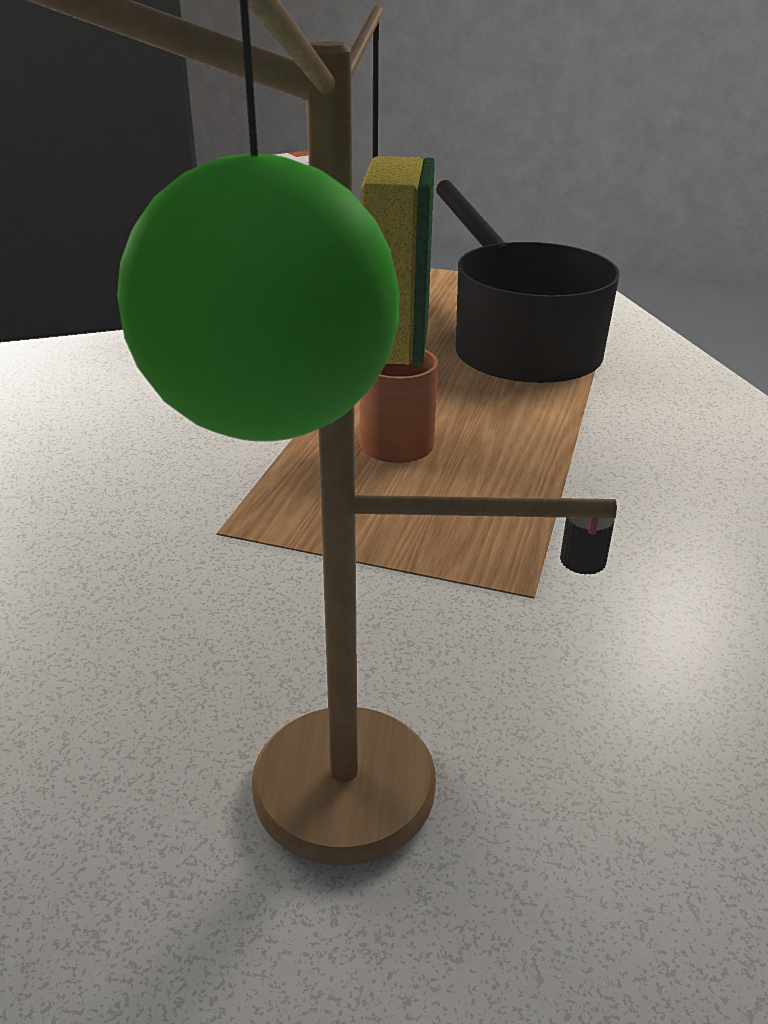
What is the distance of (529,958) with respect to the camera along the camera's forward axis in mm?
426

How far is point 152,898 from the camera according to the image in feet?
1.474

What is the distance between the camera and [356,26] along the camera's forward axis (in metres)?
3.234

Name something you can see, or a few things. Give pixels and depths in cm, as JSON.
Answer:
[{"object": "ball", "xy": [258, 297], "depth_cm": 18.3}, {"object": "mug", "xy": [400, 412], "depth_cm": 76.8}]

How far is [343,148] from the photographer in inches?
12.05

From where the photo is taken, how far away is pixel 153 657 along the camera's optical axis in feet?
1.941

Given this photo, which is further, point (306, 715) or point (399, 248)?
point (306, 715)

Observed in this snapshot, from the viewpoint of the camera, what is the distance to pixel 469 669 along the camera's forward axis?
0.586m

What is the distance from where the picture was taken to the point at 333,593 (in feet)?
1.366

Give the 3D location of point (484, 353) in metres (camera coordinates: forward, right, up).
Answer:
(0.937, 0.106, 0.167)

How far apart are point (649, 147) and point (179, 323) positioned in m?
3.331

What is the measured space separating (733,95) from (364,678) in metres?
3.039

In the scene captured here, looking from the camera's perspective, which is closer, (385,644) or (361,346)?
(361,346)

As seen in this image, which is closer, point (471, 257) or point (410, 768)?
point (410, 768)

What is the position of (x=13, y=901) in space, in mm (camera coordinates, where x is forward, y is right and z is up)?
(447, -186, -196)

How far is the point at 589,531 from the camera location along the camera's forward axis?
392 millimetres

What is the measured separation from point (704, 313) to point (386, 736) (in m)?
2.840

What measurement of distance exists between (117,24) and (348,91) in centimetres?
7.8
